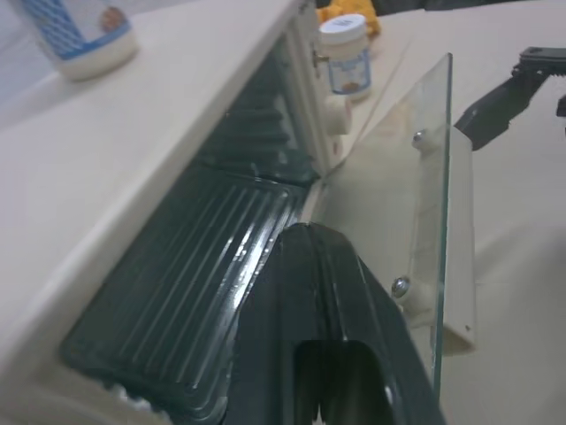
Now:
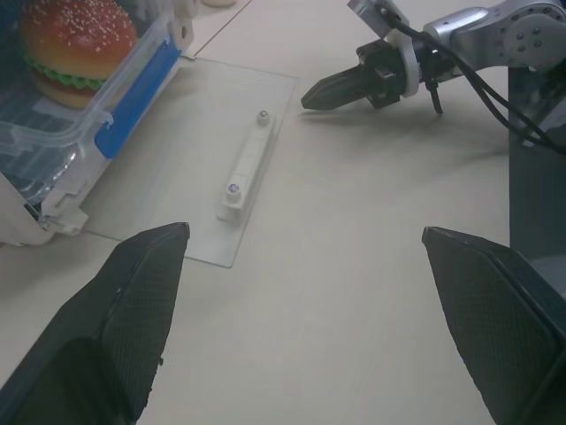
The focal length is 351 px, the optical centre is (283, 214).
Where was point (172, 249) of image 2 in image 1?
on the gripper
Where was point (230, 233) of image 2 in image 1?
out of view
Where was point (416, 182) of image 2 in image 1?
out of view
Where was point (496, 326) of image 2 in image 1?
on the gripper
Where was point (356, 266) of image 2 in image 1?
out of view
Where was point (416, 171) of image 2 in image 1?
out of view
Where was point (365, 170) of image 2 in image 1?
out of view
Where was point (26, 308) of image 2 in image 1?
out of view
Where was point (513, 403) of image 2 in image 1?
on the gripper
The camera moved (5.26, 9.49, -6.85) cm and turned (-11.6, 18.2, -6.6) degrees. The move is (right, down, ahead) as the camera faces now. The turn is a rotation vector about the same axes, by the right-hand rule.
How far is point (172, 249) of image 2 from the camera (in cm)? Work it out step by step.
In image 1: it moves with the camera, so can't triangulate
Estimated depth: about 8.7 cm
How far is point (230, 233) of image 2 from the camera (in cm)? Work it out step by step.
In image 1: out of view, so can't triangulate
Estimated depth: about 28.5 cm
